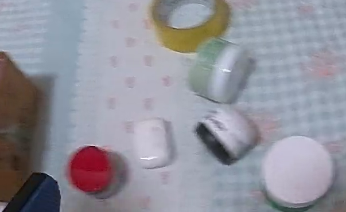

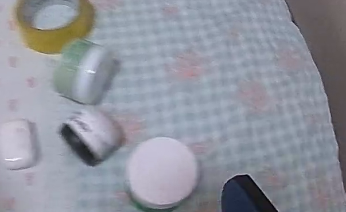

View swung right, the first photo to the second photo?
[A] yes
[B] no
[A]

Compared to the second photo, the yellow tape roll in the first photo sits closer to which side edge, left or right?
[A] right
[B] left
[A]

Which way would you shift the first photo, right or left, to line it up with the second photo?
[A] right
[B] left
[B]

